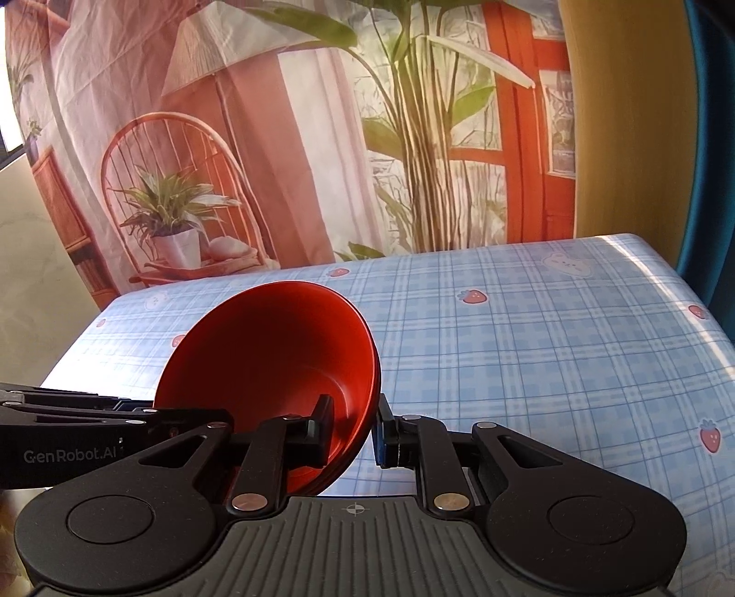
Ranking the point at (636, 443) and the point at (508, 330) by depth, the farther comes out as the point at (508, 330).
The distance from the point at (559, 414) to the point at (372, 152) is 41.6 cm.
The z-distance from the camera to the point at (372, 152) is 45.8 cm.
The image puts the point at (469, 449) at a depth of 8.3 cm.
The distance from the camera to the point at (584, 143) is 34.7 cm.
